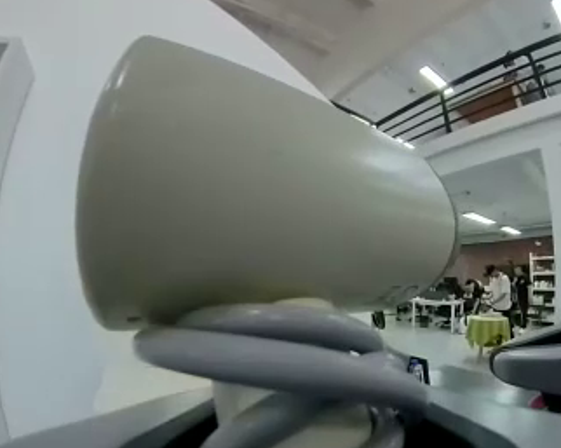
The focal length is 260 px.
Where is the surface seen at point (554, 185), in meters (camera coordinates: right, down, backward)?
(2.550, -0.454, -1.723)

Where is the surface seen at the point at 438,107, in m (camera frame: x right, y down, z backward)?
(2.168, -1.718, -3.218)

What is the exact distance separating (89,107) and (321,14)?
5014mm

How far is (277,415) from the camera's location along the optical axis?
2.22 inches

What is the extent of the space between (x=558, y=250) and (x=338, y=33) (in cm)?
528.4

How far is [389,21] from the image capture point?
12.763 feet

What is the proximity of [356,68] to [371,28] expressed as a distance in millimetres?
821

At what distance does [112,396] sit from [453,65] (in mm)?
6358

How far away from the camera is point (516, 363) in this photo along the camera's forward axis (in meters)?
0.120

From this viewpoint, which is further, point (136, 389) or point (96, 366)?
point (96, 366)

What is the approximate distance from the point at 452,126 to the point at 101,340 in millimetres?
4041

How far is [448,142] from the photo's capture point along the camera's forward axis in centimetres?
278.6

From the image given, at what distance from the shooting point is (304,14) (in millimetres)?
4312

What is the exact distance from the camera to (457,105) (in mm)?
2849

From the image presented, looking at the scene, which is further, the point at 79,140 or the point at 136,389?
the point at 79,140

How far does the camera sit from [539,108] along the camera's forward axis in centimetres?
180.7

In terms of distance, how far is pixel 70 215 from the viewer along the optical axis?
0.885m

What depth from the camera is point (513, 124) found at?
2.053m

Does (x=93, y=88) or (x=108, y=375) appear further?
(x=93, y=88)

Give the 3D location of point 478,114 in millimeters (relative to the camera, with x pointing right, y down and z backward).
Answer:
(2333, -1410, -2588)

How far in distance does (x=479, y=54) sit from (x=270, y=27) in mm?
3883
